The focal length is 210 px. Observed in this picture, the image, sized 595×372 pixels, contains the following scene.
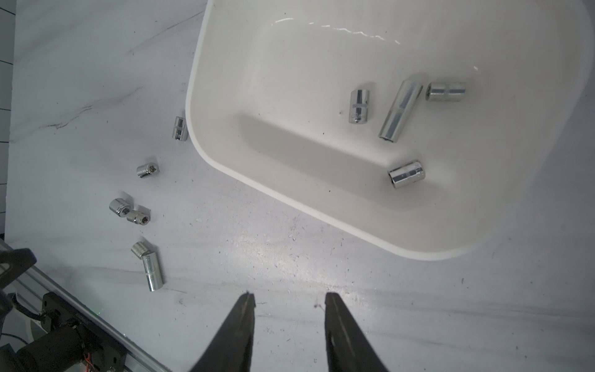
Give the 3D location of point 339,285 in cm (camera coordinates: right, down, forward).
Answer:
(5.2, 9.9, 22.3)

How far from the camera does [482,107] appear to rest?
17.0 cm

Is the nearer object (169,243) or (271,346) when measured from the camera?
(271,346)

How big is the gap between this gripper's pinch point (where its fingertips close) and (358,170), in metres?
0.14

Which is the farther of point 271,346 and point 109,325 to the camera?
point 109,325

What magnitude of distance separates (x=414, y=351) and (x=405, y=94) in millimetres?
230

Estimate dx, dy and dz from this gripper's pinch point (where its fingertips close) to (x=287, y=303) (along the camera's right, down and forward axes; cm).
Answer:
(-0.4, 7.7, 14.8)

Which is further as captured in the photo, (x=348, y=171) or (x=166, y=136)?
(x=166, y=136)

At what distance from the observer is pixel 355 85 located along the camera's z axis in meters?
0.20

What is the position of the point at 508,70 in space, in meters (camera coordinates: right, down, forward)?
(0.171, -0.084, 0.163)

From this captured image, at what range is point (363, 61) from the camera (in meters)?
0.20

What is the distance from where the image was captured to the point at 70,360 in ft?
1.07

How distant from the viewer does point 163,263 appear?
29.6 centimetres

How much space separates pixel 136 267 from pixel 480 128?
0.44 meters

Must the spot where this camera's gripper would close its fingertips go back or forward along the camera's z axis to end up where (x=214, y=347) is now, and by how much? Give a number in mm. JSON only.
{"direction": "back", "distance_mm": 31}

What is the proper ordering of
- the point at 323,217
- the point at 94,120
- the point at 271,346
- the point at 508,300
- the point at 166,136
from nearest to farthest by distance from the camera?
1. the point at 323,217
2. the point at 508,300
3. the point at 271,346
4. the point at 166,136
5. the point at 94,120

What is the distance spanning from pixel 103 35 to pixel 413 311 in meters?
0.51

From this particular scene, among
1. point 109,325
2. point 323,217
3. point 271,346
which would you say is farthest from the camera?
point 109,325

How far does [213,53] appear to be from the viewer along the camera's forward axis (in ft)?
0.61

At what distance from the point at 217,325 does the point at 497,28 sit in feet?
1.32

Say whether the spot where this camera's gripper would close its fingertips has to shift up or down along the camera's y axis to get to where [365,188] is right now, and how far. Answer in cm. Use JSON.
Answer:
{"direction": "up", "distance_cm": 4.8}

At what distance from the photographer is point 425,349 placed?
7.97 inches

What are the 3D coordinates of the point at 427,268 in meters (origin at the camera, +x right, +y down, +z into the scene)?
(0.130, 0.072, 0.196)

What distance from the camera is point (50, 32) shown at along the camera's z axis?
328mm

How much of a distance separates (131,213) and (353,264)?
30.2 cm

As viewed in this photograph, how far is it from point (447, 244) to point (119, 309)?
17.69 inches

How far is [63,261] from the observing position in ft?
1.20
